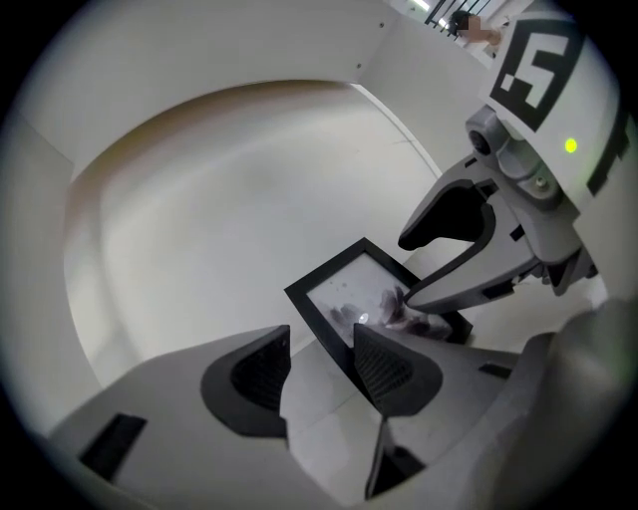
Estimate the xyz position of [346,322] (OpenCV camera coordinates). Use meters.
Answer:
(0.021, 0.058, 0.120)

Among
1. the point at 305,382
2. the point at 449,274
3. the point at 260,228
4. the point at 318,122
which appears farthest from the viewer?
the point at 318,122

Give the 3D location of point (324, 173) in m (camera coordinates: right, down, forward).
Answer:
(0.004, -0.129, 0.225)

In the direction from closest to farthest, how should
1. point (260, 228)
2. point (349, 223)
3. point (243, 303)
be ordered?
point (243, 303), point (260, 228), point (349, 223)

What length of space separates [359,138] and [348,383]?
39.7 cm

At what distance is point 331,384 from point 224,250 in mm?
193

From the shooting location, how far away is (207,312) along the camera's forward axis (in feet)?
0.500

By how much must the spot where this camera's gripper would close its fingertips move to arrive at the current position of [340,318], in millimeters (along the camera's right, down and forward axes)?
(8, 1, 11)

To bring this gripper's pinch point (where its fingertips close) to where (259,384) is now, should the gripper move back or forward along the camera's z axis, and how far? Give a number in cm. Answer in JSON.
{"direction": "back", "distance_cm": 5.9}

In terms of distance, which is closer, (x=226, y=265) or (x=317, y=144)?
(x=226, y=265)

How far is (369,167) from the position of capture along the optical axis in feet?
0.824

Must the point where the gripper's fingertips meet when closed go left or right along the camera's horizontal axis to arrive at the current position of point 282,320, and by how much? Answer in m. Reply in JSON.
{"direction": "left", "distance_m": 0.056}

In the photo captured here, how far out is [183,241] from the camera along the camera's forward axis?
0.519 ft

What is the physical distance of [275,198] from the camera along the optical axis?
0.199 metres

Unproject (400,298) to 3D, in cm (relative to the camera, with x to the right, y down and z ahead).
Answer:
(7.3, 4.2, 12.9)

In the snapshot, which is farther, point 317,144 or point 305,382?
point 317,144

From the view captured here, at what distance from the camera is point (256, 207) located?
0.190 m

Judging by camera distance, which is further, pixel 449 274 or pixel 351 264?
pixel 351 264

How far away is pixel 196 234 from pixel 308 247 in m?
0.152

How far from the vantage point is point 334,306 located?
0.411 feet

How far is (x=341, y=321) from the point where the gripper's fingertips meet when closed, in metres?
0.014

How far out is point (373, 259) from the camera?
15.6cm

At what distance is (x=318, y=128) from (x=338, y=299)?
1.002ft

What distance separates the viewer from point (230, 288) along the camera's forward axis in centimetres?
16.5

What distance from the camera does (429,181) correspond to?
0.952 ft

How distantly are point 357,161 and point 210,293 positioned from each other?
310 millimetres

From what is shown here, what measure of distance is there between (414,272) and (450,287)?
10.6 centimetres
